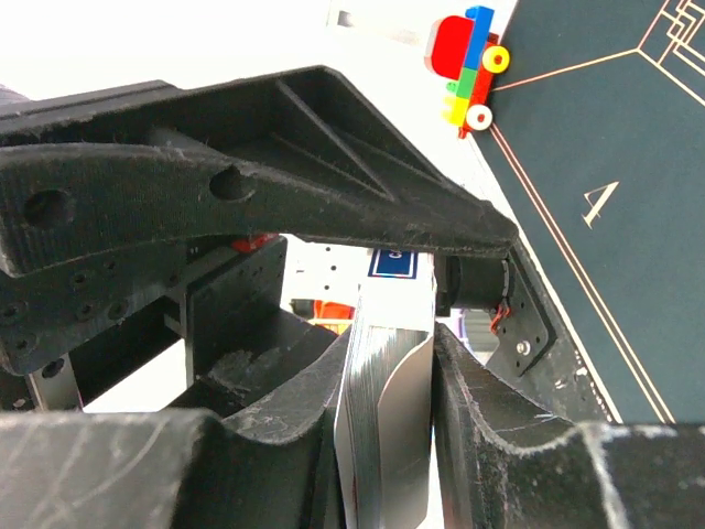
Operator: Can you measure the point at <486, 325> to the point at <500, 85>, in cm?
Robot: 27.4cm
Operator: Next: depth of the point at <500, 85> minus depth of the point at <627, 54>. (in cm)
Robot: 18.7cm
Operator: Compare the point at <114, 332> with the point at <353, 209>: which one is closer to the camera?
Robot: the point at <353, 209>
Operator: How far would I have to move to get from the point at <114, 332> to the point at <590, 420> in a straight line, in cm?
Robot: 34.6cm
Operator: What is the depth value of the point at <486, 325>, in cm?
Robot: 50.8cm
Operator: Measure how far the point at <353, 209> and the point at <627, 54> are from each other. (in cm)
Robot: 34.6cm
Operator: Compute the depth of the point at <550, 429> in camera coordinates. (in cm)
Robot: 6.6cm
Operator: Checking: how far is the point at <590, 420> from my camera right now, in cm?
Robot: 35.9cm
